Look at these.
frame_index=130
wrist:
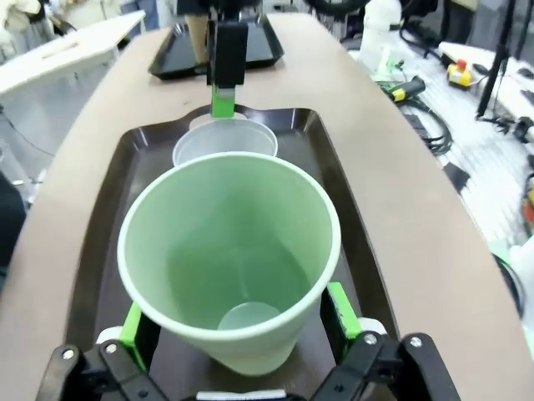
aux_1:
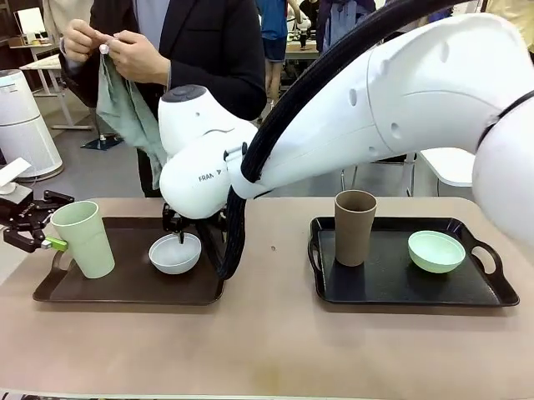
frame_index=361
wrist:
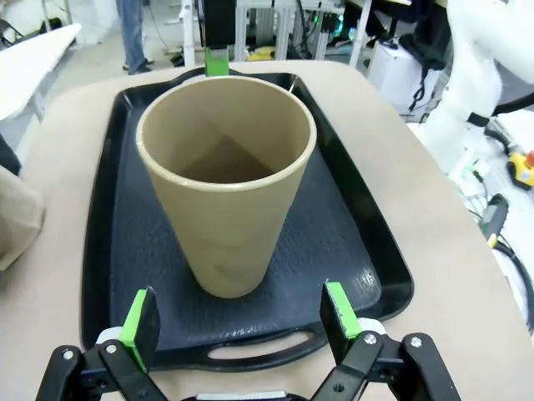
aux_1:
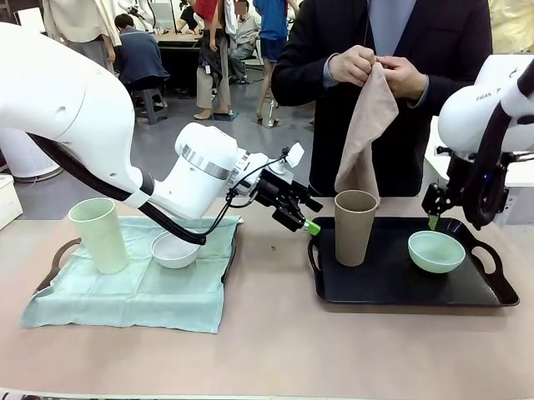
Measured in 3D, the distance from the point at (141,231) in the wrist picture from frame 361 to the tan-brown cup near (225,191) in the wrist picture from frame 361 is 20 centimetres.
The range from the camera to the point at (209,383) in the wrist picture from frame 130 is 22 centimetres.
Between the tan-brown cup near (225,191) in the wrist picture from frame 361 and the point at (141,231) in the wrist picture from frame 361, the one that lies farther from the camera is the point at (141,231) in the wrist picture from frame 361.
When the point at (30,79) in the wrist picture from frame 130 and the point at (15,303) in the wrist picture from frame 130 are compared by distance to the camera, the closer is the point at (15,303) in the wrist picture from frame 130.
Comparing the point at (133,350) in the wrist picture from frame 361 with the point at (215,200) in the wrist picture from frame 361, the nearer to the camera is the point at (133,350) in the wrist picture from frame 361.
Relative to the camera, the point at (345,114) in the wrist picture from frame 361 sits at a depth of 44 centimetres.
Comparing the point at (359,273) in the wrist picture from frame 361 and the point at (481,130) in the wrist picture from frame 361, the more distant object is the point at (481,130) in the wrist picture from frame 361.
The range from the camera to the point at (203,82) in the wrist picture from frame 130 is 55 centimetres.
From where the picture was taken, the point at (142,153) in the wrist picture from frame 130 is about 42 centimetres away.
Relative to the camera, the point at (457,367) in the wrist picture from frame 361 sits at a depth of 22 centimetres.
